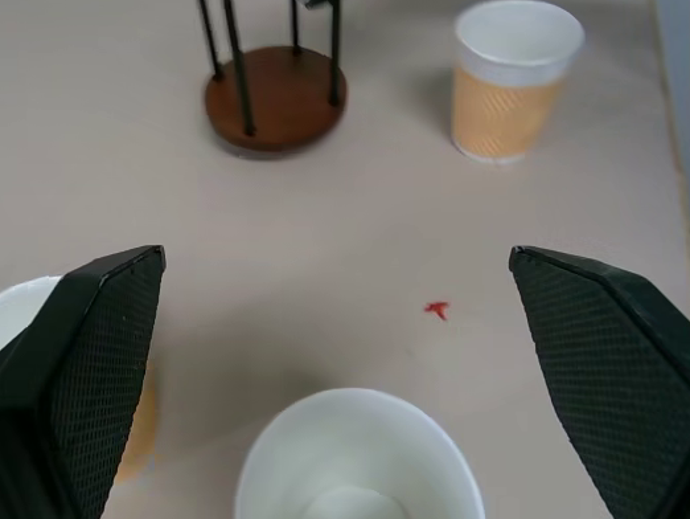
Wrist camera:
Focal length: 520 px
**Question:** Would the tan-yellow paper cup at column 517, row 45 go between two walls 2 cm apart? Return a boolean.
**Answer:** false

**Question:** What's the z-distance of the tan-yellow paper cup at column 517, row 45 from the camera, in centimeters?
**Answer:** 32.0 cm

**Question:** real length of the tan-yellow paper cup at column 517, row 45, in centimeters?
**Answer:** 10.0 cm

